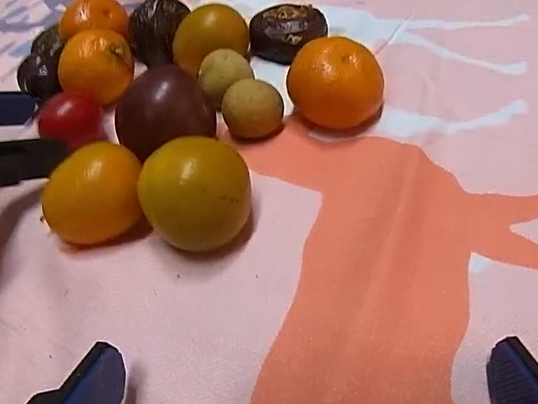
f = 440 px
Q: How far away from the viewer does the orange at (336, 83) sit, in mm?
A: 155 millimetres or so.
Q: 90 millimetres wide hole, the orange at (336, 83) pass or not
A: yes
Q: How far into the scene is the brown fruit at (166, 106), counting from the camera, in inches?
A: 6 inches, roughly.
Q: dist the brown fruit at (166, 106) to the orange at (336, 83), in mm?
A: 62 millimetres
